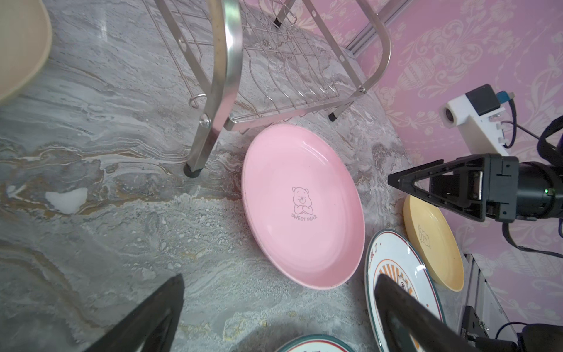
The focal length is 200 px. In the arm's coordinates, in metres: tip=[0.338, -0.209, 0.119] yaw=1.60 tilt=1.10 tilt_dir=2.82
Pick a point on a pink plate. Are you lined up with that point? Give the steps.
Pink plate: pixel (301, 207)
Spot straight below the gripper: (206, 291)
Gap right in the image ≈ 0.114 m
Gap up in the image ≈ 0.095 m
Image right, in the arm's axes = (cos(yaw), sin(yaw)) = (cos(1.60), sin(1.60)) = (-0.029, 1.000)
Image up, in the arm's axes = (-sin(yaw), cos(yaw)) = (-1.000, -0.029)
Move = gap right × image right + gap up × image up = 0.114 × (-0.029, 1.000) + 0.095 × (-1.000, -0.029) = (-0.098, 0.111) m
Target = tip + move = (0.338, -0.209) + (-0.098, 0.111) = (0.240, -0.098) m
Length of the move = √((-0.098)² + 0.111²) = 0.148 m
Lined up (within 0.02 m)? 0.148 ≥ 0.02, so no
